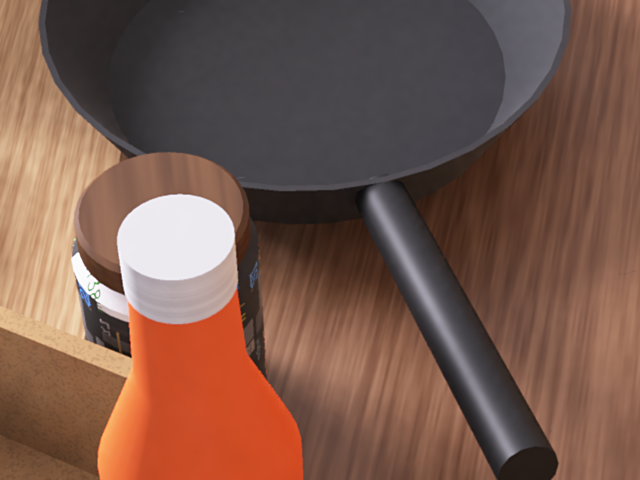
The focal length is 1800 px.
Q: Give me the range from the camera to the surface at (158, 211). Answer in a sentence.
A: The estimated depth of the surface at (158, 211) from the camera is 46.7 cm.
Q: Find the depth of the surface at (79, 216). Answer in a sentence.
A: The surface at (79, 216) is at a depth of 63.6 cm.
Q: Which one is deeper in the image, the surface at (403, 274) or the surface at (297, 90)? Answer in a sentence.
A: Between the surface at (403, 274) and the surface at (297, 90), the one that lies farther from the camera is the surface at (297, 90).
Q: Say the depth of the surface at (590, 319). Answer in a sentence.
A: The camera depth at the surface at (590, 319) is 74.1 cm.
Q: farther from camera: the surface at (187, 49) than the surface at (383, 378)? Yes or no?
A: Yes.
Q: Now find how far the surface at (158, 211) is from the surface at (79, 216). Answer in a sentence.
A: As the crow flies, the surface at (79, 216) to the surface at (158, 211) is 17.4 cm.
